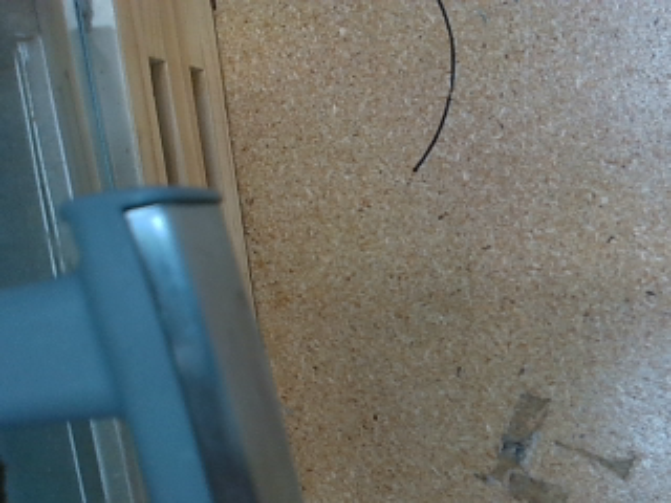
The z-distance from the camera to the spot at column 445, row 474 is 10.6 inches.
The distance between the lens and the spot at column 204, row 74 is 10.9 inches.
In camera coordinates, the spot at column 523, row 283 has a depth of 9.8 inches.
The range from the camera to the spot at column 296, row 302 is 11.3 inches.
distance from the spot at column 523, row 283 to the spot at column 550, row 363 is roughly 1.3 inches
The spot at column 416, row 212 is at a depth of 10.3 inches.
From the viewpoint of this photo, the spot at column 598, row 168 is 9.2 inches away.
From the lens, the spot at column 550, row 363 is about 9.7 inches away.
